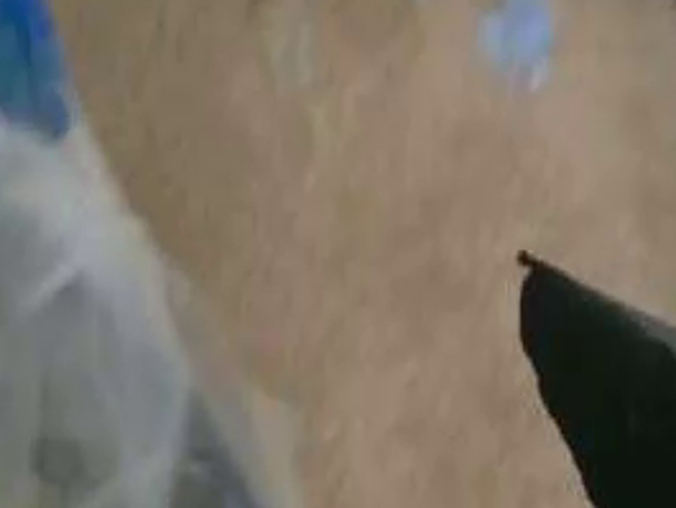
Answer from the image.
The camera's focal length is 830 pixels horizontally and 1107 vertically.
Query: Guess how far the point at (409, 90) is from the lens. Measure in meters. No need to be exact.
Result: about 0.59 m
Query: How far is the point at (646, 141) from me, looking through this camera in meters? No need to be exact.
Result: about 0.71 m
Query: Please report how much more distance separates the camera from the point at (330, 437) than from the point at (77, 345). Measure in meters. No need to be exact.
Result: about 0.34 m
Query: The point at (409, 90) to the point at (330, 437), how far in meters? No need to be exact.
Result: about 0.19 m
